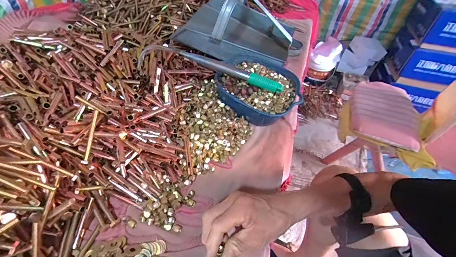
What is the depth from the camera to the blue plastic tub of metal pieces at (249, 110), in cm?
64.4
